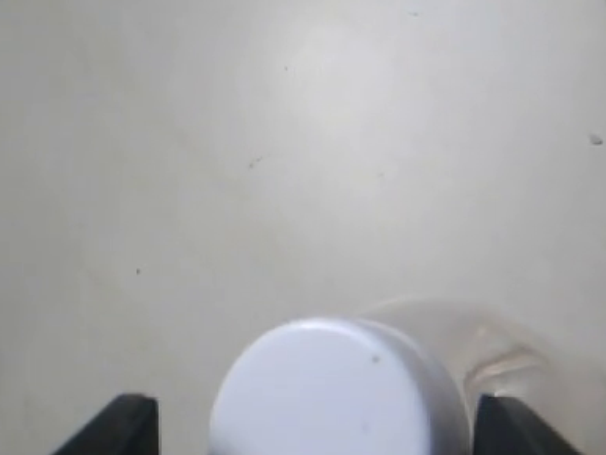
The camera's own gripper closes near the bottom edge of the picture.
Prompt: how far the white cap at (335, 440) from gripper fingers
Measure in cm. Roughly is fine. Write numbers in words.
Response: one centimetre

